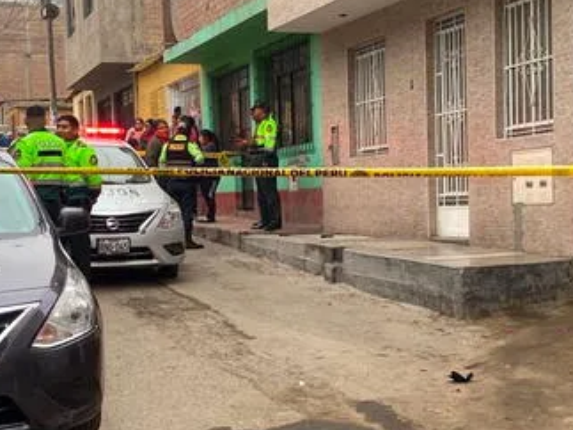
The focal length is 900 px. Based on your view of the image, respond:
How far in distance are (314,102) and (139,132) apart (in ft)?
14.4

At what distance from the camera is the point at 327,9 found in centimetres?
1122

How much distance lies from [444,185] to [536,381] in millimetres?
4718

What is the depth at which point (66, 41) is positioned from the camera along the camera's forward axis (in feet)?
87.7

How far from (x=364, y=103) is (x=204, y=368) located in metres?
6.50

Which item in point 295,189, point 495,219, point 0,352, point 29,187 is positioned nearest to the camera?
point 0,352

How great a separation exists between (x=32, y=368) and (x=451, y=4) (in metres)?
7.19

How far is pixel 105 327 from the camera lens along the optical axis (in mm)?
7474

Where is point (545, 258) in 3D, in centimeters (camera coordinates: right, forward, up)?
(233, 812, -39)

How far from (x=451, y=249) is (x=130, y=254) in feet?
10.8

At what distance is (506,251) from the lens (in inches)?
352

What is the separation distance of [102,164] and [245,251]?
254 cm

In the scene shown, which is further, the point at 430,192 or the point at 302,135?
the point at 302,135

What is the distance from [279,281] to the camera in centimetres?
994

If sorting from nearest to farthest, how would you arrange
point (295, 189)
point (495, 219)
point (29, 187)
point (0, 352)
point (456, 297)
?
point (0, 352), point (29, 187), point (456, 297), point (495, 219), point (295, 189)

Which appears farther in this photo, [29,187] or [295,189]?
[295,189]

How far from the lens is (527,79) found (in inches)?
348

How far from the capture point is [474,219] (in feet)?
31.4

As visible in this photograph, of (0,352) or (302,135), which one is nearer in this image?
(0,352)

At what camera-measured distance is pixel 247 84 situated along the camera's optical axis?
1606cm

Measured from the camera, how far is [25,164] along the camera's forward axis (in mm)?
8471

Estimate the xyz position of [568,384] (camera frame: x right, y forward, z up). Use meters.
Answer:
(1.81, 5.79, -1.08)

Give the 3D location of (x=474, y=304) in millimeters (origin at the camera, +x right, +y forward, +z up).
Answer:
(1596, 7667, -760)
